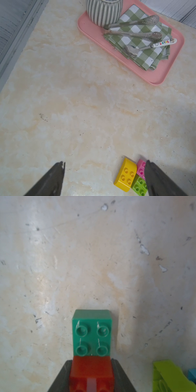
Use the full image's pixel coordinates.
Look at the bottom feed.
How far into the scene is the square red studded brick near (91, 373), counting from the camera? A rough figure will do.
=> 76 millimetres
